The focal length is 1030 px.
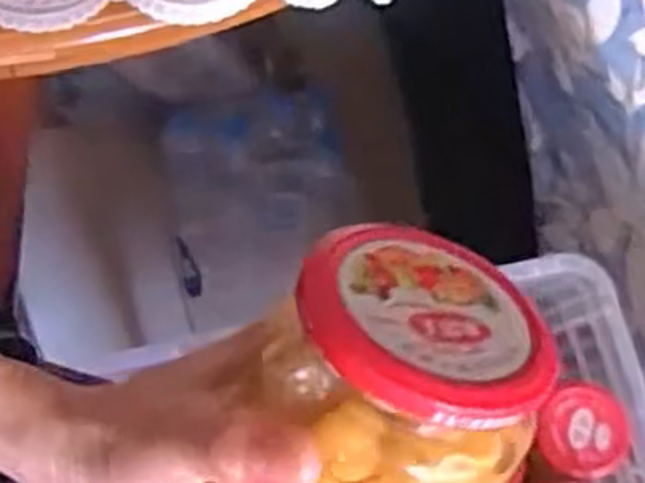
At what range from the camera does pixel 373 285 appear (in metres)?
0.282

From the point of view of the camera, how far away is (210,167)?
145.5 centimetres

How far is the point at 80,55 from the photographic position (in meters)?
0.803

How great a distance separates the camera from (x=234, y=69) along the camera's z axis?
4.599 ft

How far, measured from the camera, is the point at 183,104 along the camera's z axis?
1430mm

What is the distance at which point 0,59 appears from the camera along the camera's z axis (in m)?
0.777

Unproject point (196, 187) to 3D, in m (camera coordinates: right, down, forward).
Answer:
(-0.186, -0.078, 1.466)

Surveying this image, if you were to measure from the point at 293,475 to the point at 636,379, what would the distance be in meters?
0.618

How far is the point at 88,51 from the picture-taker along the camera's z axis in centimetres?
80.0

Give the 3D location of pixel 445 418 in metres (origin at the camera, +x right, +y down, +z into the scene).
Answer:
(0.029, 0.043, 0.260)

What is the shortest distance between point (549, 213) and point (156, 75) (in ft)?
2.127

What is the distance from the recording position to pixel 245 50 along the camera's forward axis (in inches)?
54.60

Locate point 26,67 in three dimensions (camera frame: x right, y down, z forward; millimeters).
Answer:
(-238, -139, 797)

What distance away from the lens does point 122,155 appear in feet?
4.801

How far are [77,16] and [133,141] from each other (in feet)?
2.223
